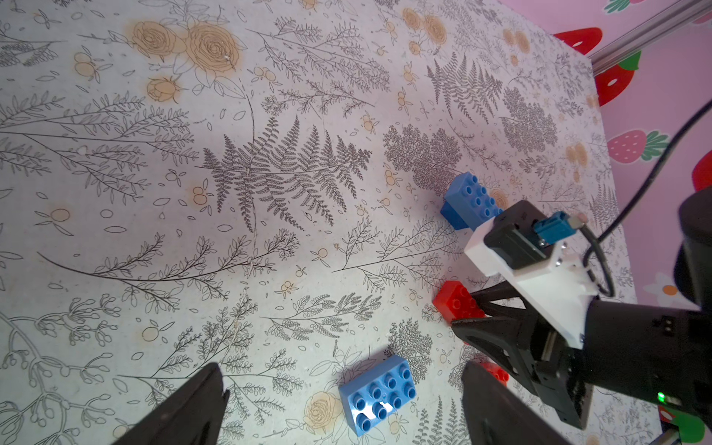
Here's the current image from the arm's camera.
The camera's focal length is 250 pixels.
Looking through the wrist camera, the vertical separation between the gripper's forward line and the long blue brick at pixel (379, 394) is 11.8 centimetres down.
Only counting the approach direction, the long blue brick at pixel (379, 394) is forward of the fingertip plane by 6.5 centimetres.
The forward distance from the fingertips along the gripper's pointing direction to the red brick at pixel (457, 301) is 13.6 centimetres.
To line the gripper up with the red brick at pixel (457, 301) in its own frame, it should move 11.4 centimetres right and 8.9 centimetres down.
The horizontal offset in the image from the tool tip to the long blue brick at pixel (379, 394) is 2.7 centimetres right.
